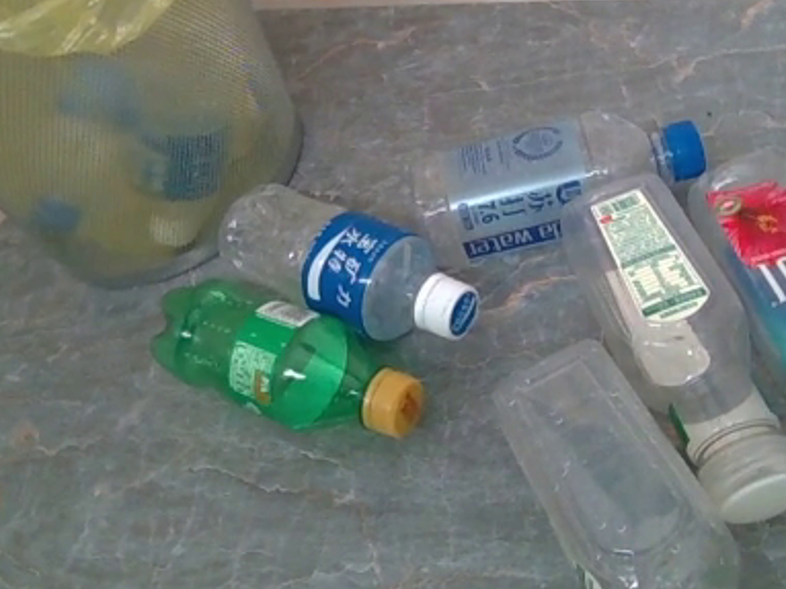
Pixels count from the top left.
Which way must the white-labelled bottle located at (645, 538) move to reach the blue-capped bottle located at (358, 267), left or right?
Options: right | left
Answer: left
Would the blue-capped bottle located at (358, 267) be too wide to fit between fingers spread 9 cm apart?
Options: No | Yes
Answer: No
The white-labelled bottle located at (645, 538) is fixed in place; which horizontal direction should the green bottle located at (286, 360) be shifted to reach it?
Options: left | right
Answer: right
Is the width of the green bottle located at (286, 360) greater than 10 cm?
Options: No | Yes
Answer: No
Ignoring horizontal offset, is the white-labelled bottle located at (645, 538) down or up from the green bottle located at (286, 360) in the frame?
Options: down | up
Answer: down
Relative to the photo, should the blue-capped bottle located at (358, 267) be pushed down or up so it arrives at the white-labelled bottle located at (645, 538)?
Options: up | down
Answer: down
